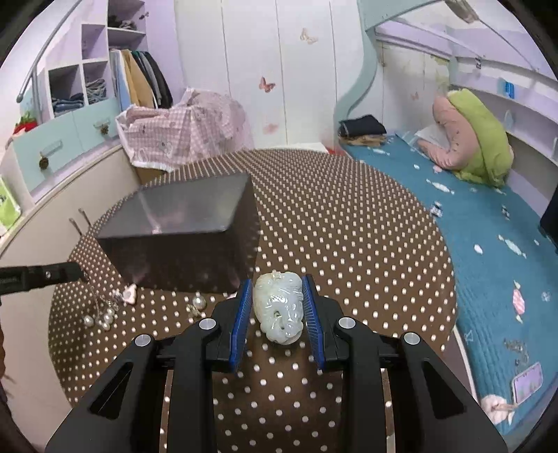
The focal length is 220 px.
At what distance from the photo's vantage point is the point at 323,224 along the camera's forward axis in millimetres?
241

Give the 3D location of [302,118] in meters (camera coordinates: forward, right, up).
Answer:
(1.508, 0.217, 0.882)

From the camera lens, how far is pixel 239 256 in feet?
0.520

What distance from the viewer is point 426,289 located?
15.0 centimetres

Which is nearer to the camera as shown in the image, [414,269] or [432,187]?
[414,269]

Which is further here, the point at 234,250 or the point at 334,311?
the point at 234,250

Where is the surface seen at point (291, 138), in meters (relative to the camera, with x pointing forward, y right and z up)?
(1.610, 0.131, 0.750)

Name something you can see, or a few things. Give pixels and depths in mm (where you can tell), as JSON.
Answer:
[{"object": "pink-white charm", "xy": [130, 294], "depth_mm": 175}, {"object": "blue bed", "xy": [488, 237]}, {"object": "pale jade pendant", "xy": [279, 307], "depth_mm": 113}, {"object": "box", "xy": [181, 237], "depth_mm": 141}]

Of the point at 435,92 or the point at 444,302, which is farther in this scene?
the point at 435,92

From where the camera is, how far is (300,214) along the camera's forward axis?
0.260 m

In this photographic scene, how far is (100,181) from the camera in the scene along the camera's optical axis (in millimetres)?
747

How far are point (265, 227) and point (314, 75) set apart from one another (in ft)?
5.189

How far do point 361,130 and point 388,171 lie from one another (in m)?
0.472

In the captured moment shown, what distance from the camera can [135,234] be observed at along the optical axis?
0.145 meters

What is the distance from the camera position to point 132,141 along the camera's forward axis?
2.888 ft

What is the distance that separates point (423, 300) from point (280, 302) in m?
0.126

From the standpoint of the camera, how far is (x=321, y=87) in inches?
52.69

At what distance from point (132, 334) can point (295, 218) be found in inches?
8.53
